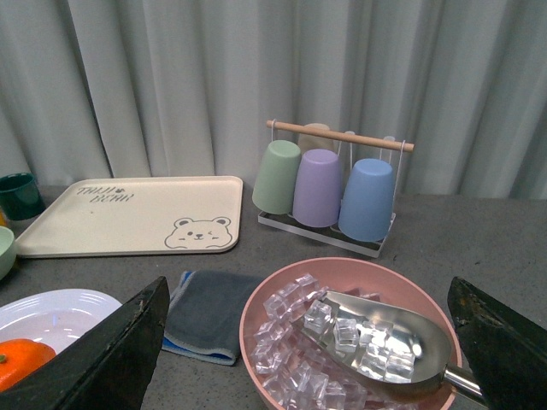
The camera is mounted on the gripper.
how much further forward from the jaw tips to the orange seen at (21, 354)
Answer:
Looks like 14.3 centimetres.
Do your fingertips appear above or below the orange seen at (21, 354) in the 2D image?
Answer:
In the 2D image, the fingertips are above the orange seen at (21, 354).
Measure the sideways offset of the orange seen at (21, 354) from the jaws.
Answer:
26.2 centimetres left, approximately.
